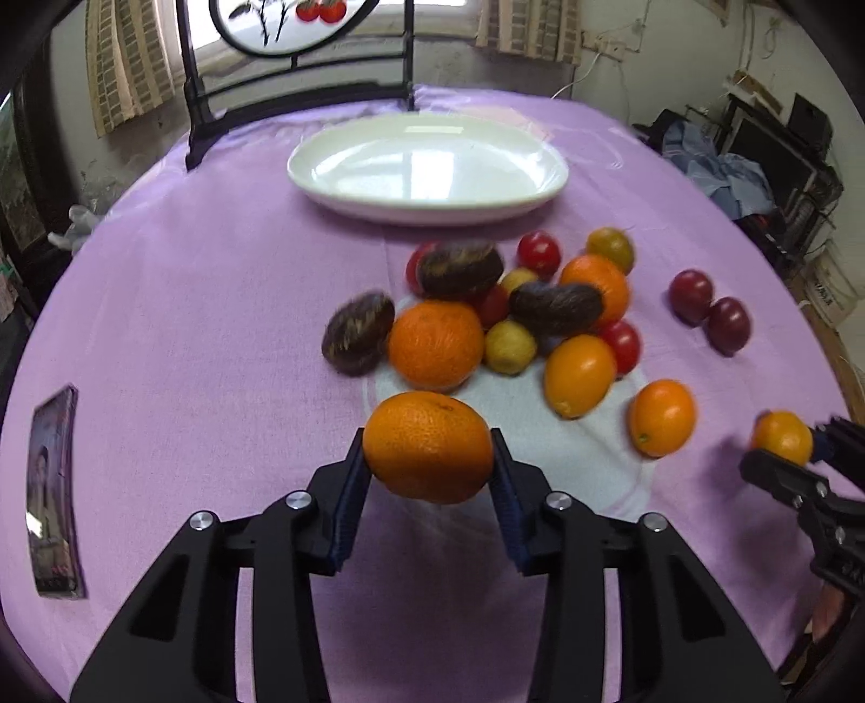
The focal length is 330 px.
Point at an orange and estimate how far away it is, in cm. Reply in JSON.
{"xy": [427, 445], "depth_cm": 9.4}
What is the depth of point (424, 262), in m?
0.15
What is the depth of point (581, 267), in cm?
16.7
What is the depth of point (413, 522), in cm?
12.5
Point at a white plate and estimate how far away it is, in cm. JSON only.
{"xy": [425, 169], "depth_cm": 28.6}
